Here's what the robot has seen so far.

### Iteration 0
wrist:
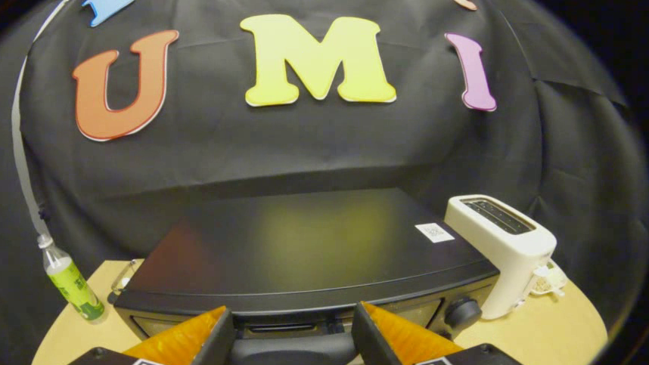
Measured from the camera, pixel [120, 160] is 46.1 centimetres away.
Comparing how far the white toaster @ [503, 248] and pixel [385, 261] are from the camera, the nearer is pixel [385, 261].
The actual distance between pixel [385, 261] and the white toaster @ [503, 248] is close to 22.7 centimetres.

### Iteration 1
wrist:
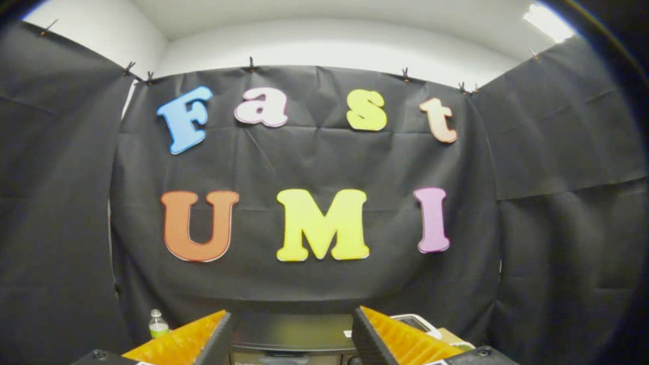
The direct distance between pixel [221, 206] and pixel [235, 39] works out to 116.1 centimetres.
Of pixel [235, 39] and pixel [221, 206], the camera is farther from pixel [235, 39].
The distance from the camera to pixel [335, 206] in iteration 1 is 94.6 centimetres.
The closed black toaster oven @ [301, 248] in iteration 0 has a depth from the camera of 21.3 centimetres.
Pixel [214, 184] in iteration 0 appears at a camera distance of 52.6 centimetres.
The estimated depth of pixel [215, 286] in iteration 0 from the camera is 15.7 centimetres.
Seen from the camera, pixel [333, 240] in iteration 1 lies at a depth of 91.0 centimetres.
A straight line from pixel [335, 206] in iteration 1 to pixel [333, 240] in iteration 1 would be 14.9 centimetres long.
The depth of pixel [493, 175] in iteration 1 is 109.1 centimetres.
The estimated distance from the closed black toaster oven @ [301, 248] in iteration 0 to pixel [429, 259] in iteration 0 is 11.5 centimetres.
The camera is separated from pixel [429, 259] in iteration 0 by 19.3 centimetres.
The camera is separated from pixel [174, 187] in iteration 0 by 50.6 centimetres.
